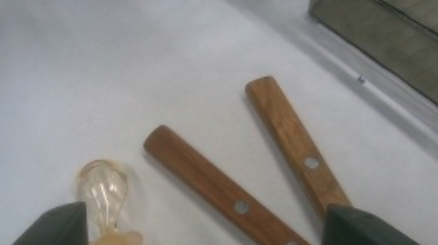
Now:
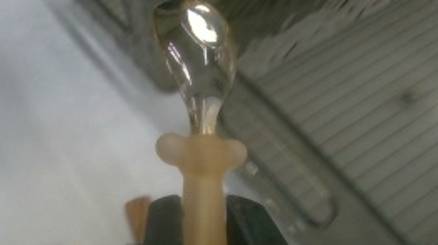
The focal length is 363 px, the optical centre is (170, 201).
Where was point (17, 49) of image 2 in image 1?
out of view
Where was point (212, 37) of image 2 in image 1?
out of view
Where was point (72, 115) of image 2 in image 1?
[171, 17]
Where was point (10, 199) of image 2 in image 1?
[112, 90]
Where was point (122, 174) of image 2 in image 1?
[234, 64]
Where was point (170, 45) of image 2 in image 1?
out of view
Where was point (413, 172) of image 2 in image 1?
out of view
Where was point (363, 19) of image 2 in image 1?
out of view
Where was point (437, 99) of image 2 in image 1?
out of view
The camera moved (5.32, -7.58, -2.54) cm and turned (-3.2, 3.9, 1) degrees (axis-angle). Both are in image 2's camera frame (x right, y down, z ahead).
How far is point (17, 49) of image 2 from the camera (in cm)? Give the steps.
Same point in image 1: out of view, so can't triangulate
Estimated depth ≈ 29.5 cm
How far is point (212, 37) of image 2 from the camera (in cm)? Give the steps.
Same point in image 1: out of view, so can't triangulate
Estimated depth ≈ 9.9 cm
